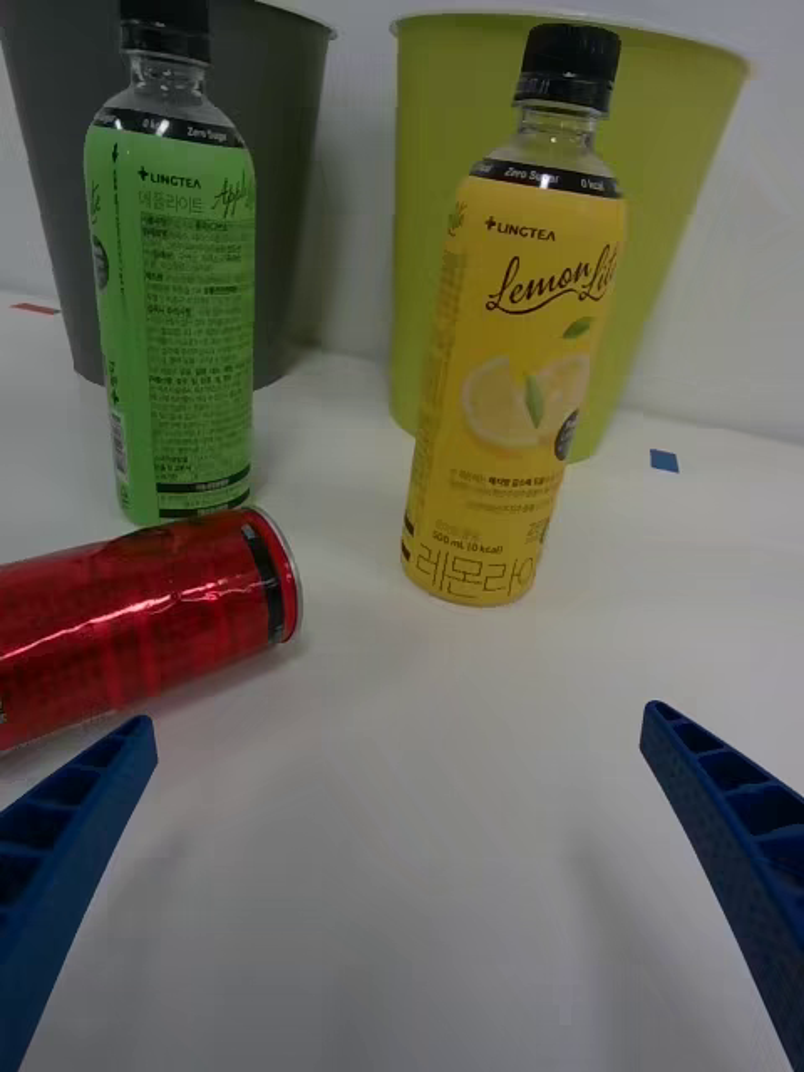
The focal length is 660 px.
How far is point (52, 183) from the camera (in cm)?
37.7
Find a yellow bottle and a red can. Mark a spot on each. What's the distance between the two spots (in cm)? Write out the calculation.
Yellow bottle: pixel (531, 255), depth ≈ 21.1 cm
Red can: pixel (76, 633), depth ≈ 17.9 cm
Gap across the image ≈ 17.6 cm
Depth gap = 21.1 − 17.9 = 3.2 cm
Straight-line distance = √(gap across the image² + depth gap²) = √(17.6² + 3.2²) = 17.9 cm
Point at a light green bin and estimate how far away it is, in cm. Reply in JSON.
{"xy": [669, 113], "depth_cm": 32.0}
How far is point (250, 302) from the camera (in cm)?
27.7
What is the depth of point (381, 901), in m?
0.171
